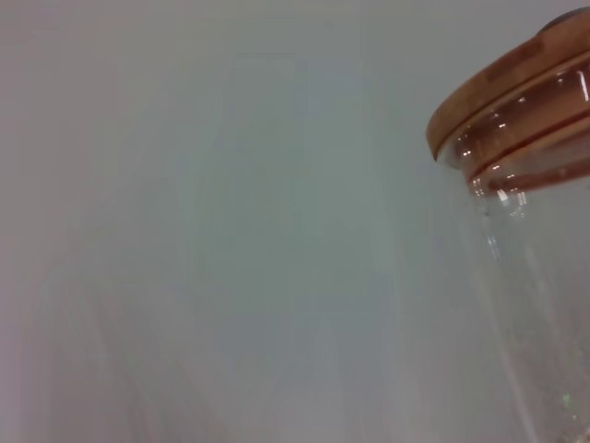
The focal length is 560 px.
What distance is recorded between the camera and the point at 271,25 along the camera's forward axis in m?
0.461

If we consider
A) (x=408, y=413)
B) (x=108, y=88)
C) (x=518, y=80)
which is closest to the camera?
(x=518, y=80)

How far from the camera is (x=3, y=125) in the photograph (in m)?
0.627

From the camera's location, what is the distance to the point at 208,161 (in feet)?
1.635

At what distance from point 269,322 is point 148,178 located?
0.187 m

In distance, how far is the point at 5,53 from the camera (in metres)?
0.633

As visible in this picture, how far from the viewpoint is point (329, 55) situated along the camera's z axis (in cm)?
43.3

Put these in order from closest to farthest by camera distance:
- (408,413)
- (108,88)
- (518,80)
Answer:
(518,80) < (408,413) < (108,88)

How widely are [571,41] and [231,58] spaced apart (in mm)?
342

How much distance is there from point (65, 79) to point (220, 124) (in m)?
0.210

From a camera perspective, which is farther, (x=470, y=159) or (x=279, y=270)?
(x=279, y=270)

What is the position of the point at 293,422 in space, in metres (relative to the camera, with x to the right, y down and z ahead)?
(-0.006, 0.158, 0.446)

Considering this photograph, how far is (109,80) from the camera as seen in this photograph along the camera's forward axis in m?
0.563

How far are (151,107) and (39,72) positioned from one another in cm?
16.8

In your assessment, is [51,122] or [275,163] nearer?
[275,163]

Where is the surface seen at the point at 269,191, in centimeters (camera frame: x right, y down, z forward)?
(-2.6, -2.6, 46.3)

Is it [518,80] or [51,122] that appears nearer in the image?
[518,80]

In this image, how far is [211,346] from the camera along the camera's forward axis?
0.493 m

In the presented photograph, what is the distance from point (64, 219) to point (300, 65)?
11.95 inches

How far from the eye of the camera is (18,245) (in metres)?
0.607

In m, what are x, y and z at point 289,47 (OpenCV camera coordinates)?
(-0.010, -0.142, 0.453)

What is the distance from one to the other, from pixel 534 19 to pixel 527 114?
185mm

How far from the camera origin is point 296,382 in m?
0.449
